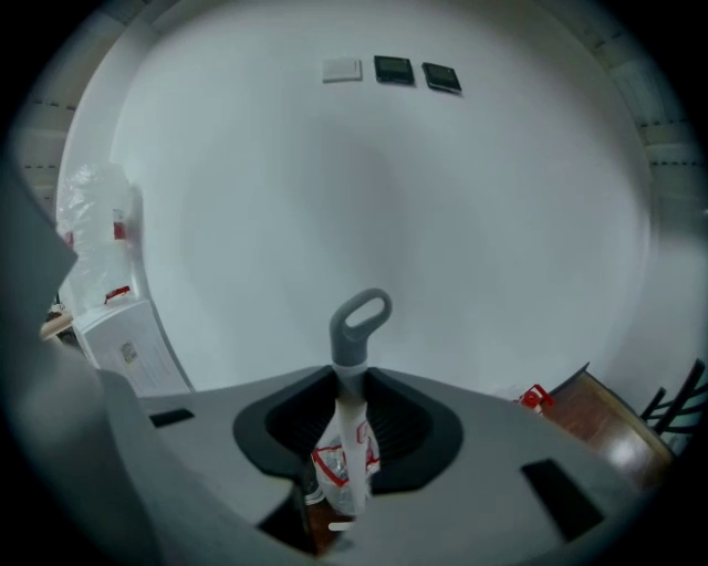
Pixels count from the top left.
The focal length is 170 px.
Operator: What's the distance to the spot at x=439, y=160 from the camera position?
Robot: 28.4 cm
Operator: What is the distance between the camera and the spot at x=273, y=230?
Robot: 32.6 cm
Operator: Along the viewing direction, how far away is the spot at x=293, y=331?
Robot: 38.5 cm
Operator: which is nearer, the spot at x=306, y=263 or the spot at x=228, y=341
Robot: the spot at x=306, y=263
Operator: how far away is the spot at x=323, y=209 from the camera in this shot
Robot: 31.5 cm
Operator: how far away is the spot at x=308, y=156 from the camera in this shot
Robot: 28.7 cm
